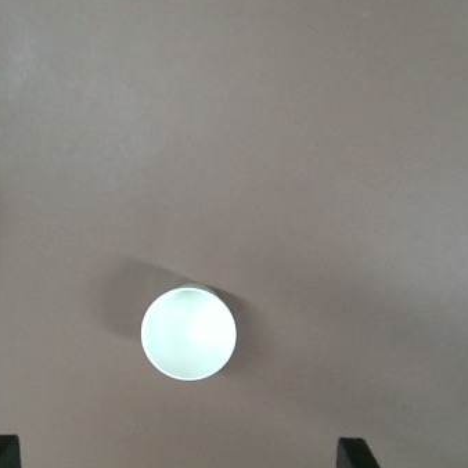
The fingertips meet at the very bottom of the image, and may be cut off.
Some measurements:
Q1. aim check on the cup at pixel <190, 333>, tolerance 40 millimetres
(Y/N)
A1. Y

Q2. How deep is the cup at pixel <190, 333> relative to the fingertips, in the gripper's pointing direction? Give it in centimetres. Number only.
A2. 28.5

